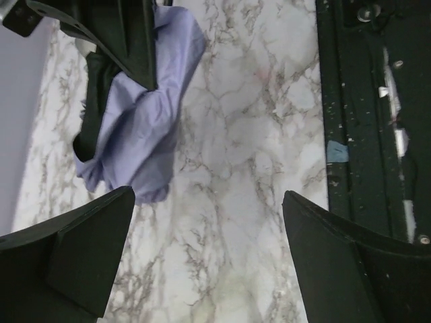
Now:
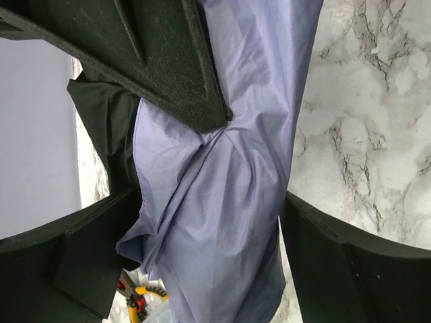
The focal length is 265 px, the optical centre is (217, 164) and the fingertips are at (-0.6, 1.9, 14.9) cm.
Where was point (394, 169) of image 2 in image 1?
[289, 185]
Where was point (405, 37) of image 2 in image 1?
[290, 104]
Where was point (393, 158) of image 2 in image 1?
[287, 178]
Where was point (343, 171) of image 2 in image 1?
[256, 189]
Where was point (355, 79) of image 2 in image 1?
[264, 127]
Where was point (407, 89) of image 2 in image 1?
[293, 134]
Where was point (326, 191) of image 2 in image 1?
[245, 205]
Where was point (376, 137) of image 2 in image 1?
[277, 165]
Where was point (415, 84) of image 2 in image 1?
[297, 131]
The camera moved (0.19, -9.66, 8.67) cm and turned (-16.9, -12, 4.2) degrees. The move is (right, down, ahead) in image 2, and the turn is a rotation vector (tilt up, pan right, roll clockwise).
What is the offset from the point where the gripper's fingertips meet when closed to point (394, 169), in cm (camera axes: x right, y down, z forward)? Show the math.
Match in image 1: (289, 185)
Lens distortion: small
Without the rotation = (289, 185) rotated by (16.9, 12, -4.2) degrees = (355, 96)
Disparity in y = 96 − 169 = -73 px
Pixels from centre = 96 − 164 = -68 px
Depth = (focal length × move down − pixels from centre × move ahead) ÷ disparity = (265 × (-9.66) − (-68) × 8.67) ÷ (-73) = (-2559.9 − (-589.56)) ÷ (-73) = -1970.34 ÷ (-73) = 27.0 cm
Right of the camera ≈ 18.4 cm
Down from the camera ≈ 0.5 cm
From the fingertips = (right, down, depth) − fingertips = (18.4, 0.5, 27.0) − (-0.6, 1.9, 14.9) = (19.0, -1.4, 12.1) cm
Between the fingers? no
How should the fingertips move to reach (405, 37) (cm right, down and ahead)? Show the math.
Match in image 1: (290, 104)
Lens distortion: small
Without the rotation = (290, 104) rotated by (16.9, 12, -4.2) degrees = (360, -7)
Disparity in x = 360 − 405 = -45 px
Pixels from centre = 360 − 217 = 143 px
Depth = (focal length × move right − pixels from centre × move ahead) ÷ disparity = (265 × 0.19 − 143 × 8.67) ÷ (-45) = (50.35 − 1239.81) ÷ (-45) = -1189.46 ÷ (-45) = 26.4 cm
Right of the camera ≈ 19.0 cm
Down from the camera ≈ -12.9 cm
From the fingertips = (right, down, depth) − fingertips = (19.0, -12.9, 26.4) − (-0.6, 1.9, 14.9) = (19.6, -14.8, 11.5) cm
Between the fingers? no
